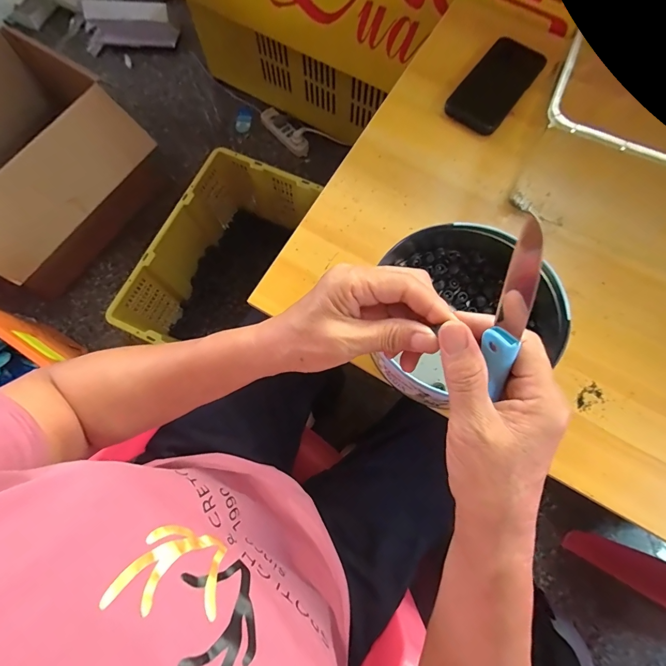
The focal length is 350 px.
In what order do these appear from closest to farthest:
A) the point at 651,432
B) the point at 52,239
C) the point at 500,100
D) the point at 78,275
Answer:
the point at 651,432 < the point at 500,100 < the point at 52,239 < the point at 78,275

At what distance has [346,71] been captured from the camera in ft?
2.823

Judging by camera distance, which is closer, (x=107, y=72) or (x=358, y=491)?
(x=358, y=491)

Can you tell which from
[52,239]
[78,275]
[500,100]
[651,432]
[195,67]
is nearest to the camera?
[651,432]

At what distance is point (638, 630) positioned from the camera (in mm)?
779

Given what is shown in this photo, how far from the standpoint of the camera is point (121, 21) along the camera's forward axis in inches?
44.34

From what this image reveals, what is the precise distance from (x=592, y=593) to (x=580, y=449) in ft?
2.266

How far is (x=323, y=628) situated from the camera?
23.5 cm

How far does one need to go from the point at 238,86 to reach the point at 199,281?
65.5 centimetres

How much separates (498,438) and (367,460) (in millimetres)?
340

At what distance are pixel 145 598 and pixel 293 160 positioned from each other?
44.94 inches

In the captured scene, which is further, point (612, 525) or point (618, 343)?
point (612, 525)

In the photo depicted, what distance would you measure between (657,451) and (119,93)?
1552mm

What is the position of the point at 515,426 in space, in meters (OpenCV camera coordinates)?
(0.103, 0.053, 0.197)

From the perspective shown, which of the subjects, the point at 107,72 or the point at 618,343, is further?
the point at 107,72

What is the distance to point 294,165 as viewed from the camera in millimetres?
1107

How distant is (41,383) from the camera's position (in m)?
0.288

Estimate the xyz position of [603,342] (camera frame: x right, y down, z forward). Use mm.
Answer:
(317, 11, 411)

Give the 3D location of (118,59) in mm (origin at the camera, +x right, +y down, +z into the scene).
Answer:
(-718, -915, 1178)

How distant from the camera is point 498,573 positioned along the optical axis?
200mm

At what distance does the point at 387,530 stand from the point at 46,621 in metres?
0.374

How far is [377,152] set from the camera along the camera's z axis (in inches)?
19.05

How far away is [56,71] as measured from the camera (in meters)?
0.862
